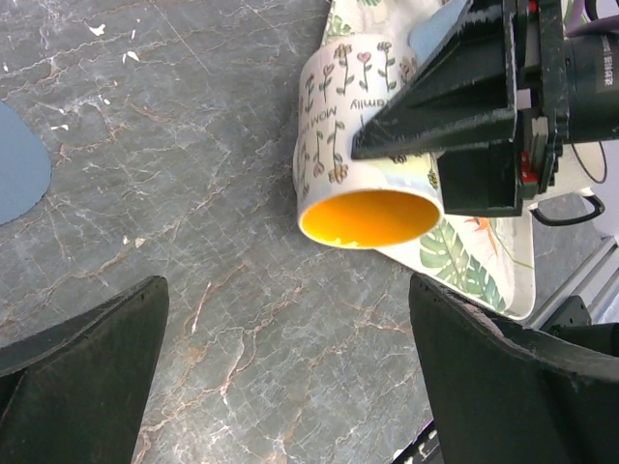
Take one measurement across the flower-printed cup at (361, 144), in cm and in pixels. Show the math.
Real size ≈ 13.9 cm
Edge pixels: (348, 36), (375, 247)
Size in pixels = √((375 − 348)² + (247 − 36)²) = 213 px
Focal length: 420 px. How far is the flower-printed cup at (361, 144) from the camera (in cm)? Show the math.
Depth = focal length × real size ÷ size in pixels = 420 × 13.9 ÷ 213 = 27.4 cm
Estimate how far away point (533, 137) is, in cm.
20.2
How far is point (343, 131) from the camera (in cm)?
23.6
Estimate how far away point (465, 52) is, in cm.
21.0
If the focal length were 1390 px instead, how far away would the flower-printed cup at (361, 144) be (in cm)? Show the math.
Depth = focal length × real size ÷ size in pixels = 1390 × 13.9 ÷ 213 = 90.7 cm
